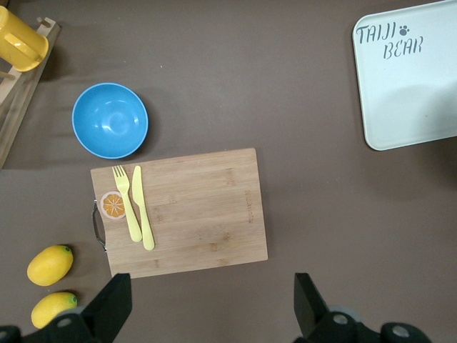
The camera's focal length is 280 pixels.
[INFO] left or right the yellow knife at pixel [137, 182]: left
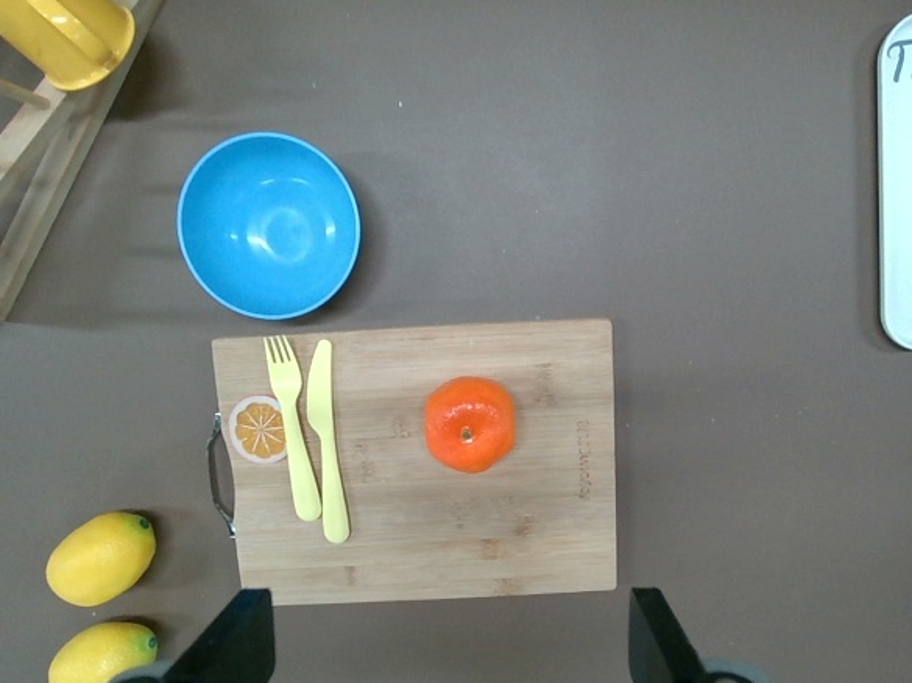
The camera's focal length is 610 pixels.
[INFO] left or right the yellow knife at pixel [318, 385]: left
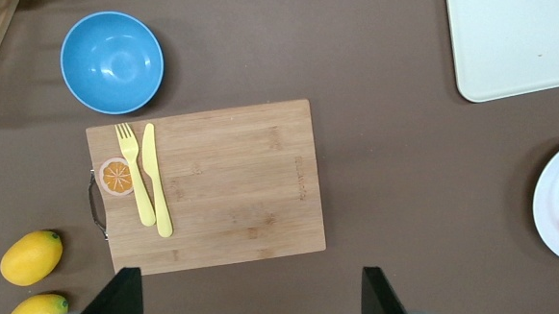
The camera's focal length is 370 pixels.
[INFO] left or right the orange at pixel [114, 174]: left
